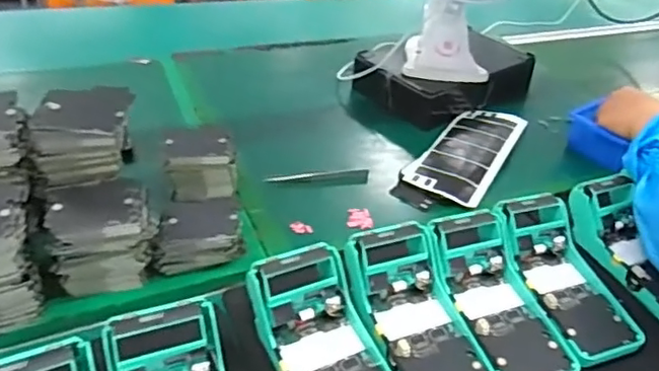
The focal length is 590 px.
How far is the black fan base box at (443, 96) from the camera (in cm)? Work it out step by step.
Opposite edges: (355, 91), (534, 56)
Actual span ≈ 27.8 cm
Span in the image = sqrt((534 - 355)^2 + (91 - 56)^2) = 182 px
Distance = focal length * actual span / span in the image = 590 * 27.8 / 182 = 90.1 cm
